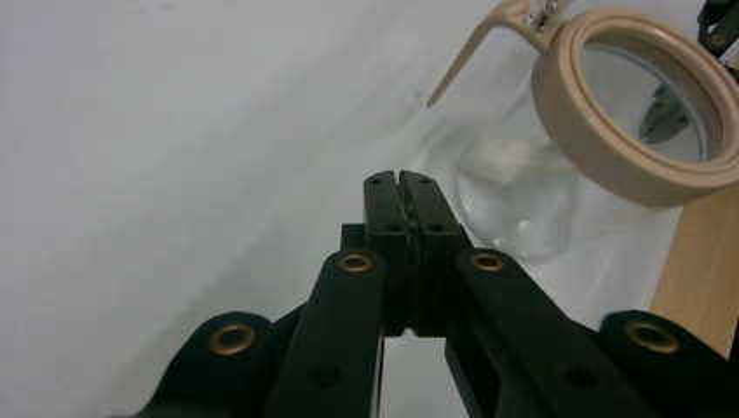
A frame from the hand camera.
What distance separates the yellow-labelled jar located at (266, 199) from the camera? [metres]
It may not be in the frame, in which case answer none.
none
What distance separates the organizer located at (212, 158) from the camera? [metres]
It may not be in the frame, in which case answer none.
none
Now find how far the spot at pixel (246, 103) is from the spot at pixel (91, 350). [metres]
The distance is about 0.134m.
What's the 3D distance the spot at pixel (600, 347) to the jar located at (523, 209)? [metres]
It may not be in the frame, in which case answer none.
About 0.167m.
